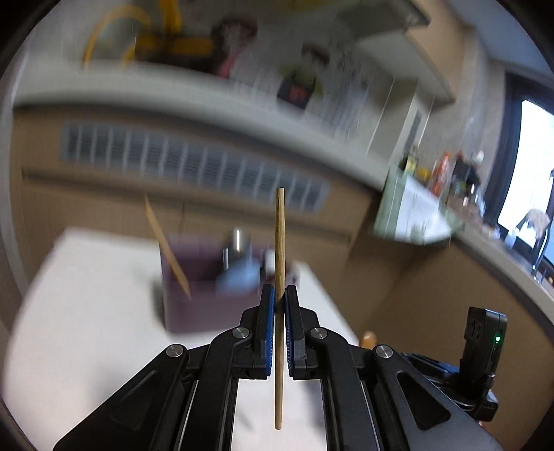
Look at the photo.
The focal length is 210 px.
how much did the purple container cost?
can't tell from the photo

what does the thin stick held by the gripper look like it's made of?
light-coloured wood

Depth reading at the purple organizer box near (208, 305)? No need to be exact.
23cm

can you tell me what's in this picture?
a black gripper holds a thin upright stick in front of a white surface with a purple container on it, with a cluttered counter and a window off to the right.

